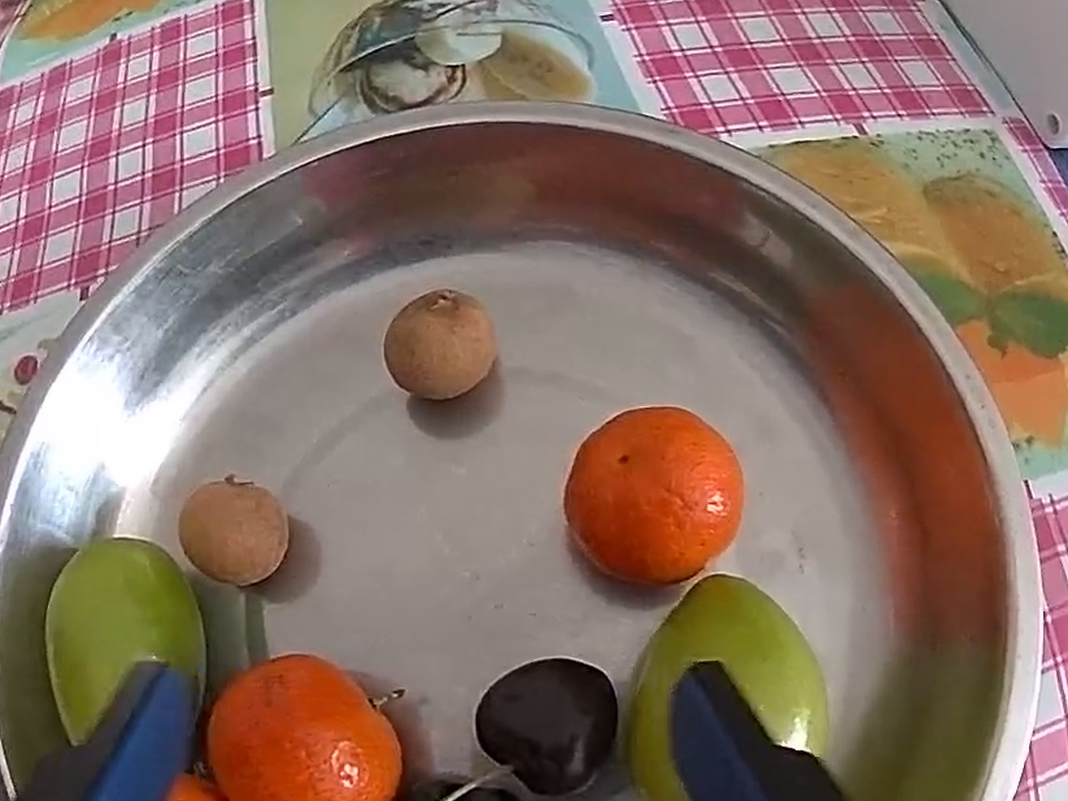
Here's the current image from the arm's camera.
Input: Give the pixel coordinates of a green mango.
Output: (116, 630)
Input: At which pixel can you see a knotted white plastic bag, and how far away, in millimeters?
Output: Not in this picture.
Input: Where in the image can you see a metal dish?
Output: (919, 351)
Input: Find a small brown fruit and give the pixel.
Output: (231, 532)
